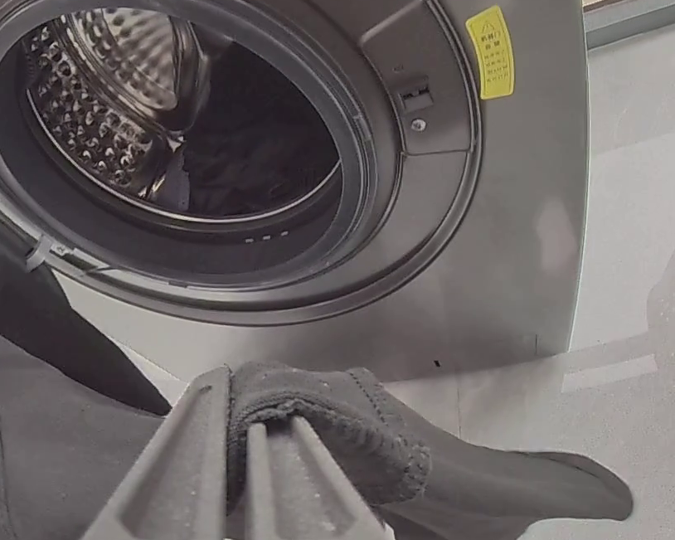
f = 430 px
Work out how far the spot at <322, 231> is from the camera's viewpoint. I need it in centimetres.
38.0 cm

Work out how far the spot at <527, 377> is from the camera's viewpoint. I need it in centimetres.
57.3 cm

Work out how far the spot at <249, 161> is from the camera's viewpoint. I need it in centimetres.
51.0 cm

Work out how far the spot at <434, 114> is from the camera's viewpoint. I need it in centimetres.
24.3 cm

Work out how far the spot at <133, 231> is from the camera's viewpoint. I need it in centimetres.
41.8 cm

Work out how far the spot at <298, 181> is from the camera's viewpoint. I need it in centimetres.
48.7 cm

